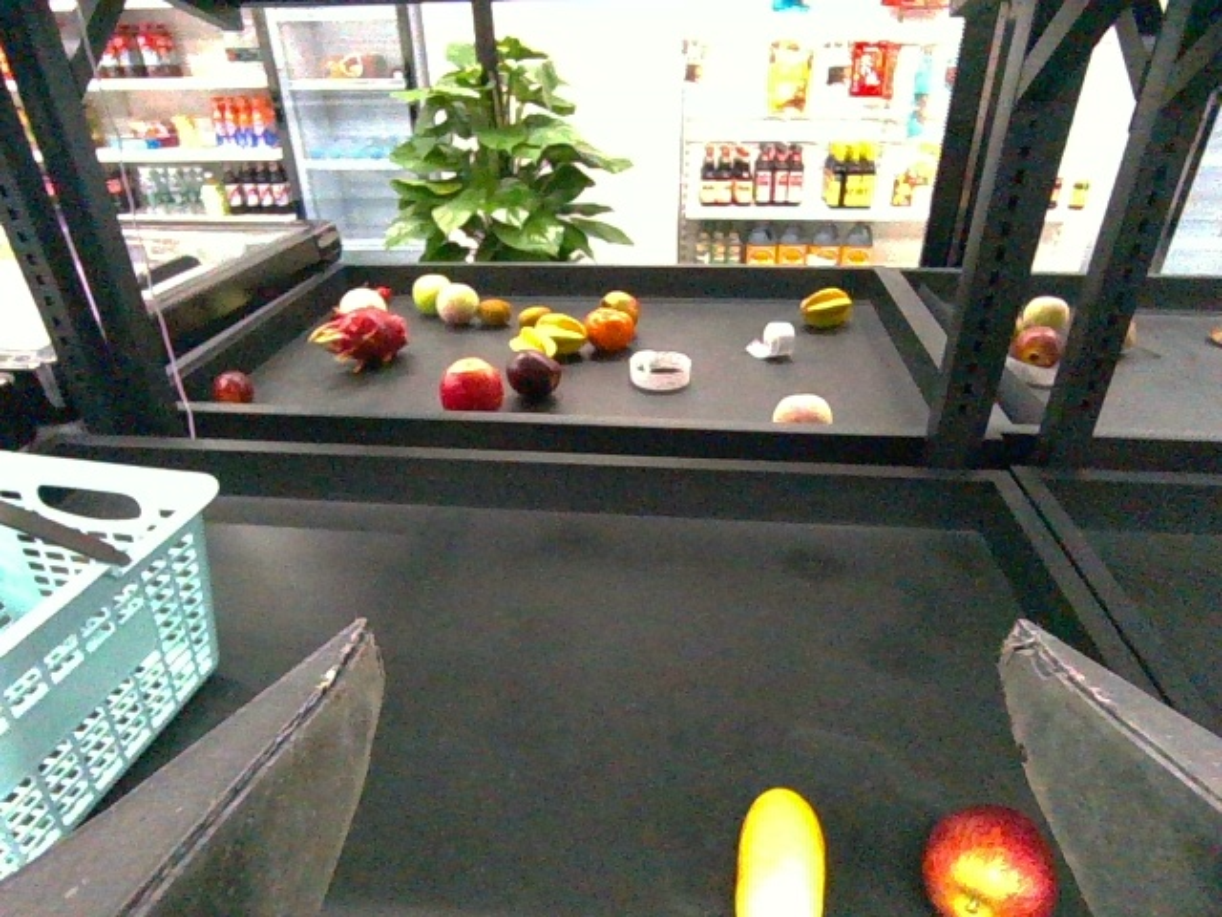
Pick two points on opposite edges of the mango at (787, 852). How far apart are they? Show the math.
True size ≈ 5.6 cm
Endpoints: (737, 852), (825, 852)
Apparent size = 825 − 737 = 88 px
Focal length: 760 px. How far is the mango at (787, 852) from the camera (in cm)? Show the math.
Depth = focal length × true size ÷ apparent size = 760 × 5.6 ÷ 88 = 48.4 cm
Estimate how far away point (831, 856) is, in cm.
53.7
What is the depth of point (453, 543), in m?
0.863
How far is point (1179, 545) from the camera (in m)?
0.838
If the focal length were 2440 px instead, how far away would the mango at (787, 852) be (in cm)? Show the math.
Depth = focal length × true size ÷ apparent size = 2440 × 5.6 ÷ 88 = 155.3 cm
